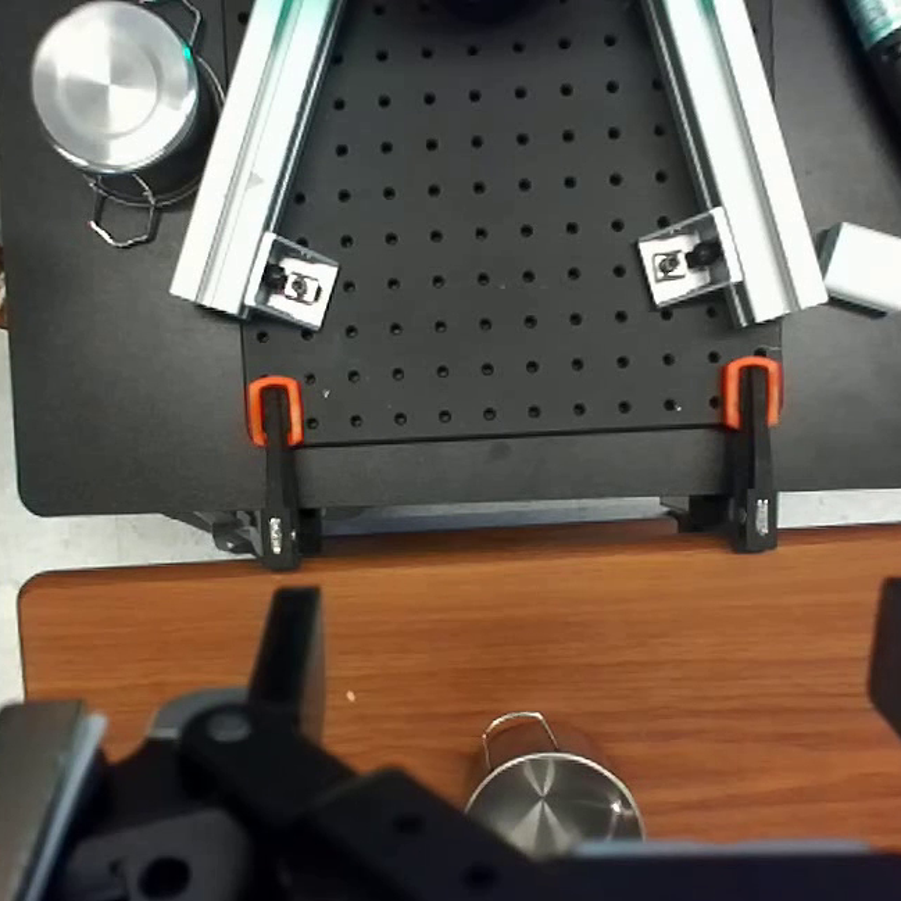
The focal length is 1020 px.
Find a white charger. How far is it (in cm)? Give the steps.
Location: (873, 267)
Edge pixels: (860, 306), (879, 232)
Span in pixels = sqrt((879 - 860)^2 + (306 - 232)^2) = 76 px
Real span ≈ 4.1 cm
Depth = focal length * real span / span in pixels = 1020 * 4.1 / 76 = 55.0 cm
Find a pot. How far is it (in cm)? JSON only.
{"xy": [547, 803], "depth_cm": 57.3}
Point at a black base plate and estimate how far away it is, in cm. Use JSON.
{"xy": [496, 276], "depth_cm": 58.0}
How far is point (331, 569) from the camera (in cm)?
59.8
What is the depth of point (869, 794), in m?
0.584
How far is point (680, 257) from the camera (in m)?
0.571
